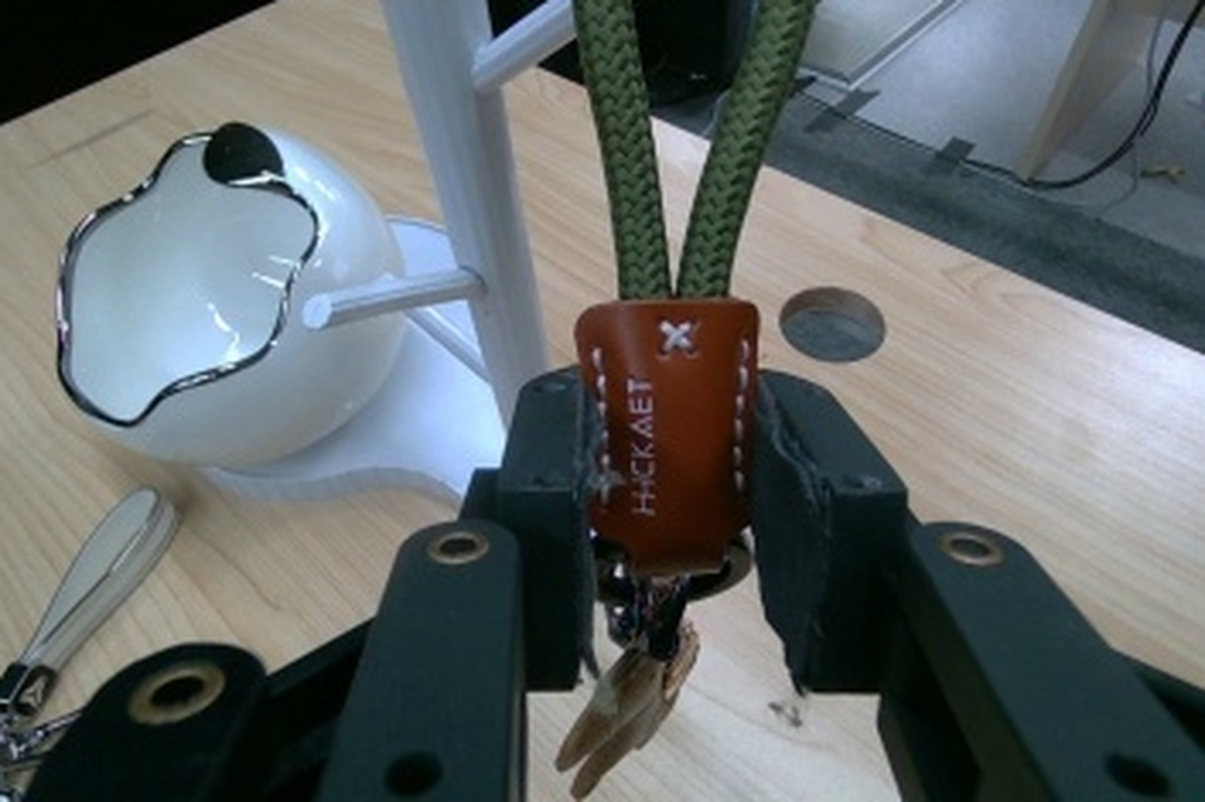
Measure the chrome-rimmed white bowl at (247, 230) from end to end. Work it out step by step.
Real size ≈ 12.5 cm
Edge pixels: (95, 418), (367, 195)
Apparent size = √((367 − 95)² + (418 − 195)²) = 352 px
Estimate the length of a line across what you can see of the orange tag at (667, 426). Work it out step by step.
Real size ≈ 3.5 cm
Edge pixels: (667, 302), (667, 575)
Apparent size = 575 − 302 = 273 px
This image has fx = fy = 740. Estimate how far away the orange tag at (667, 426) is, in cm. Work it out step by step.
Distance = focal length × real size ÷ apparent size = 740 × 3.5 ÷ 273 = 9.5 cm
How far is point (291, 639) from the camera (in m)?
0.276
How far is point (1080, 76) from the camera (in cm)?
133.3
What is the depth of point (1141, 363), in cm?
32.8
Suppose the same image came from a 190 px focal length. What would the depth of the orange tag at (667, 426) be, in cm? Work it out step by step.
Distance = focal length × real size ÷ apparent size = 190 × 3.5 ÷ 273 = 2.4 cm
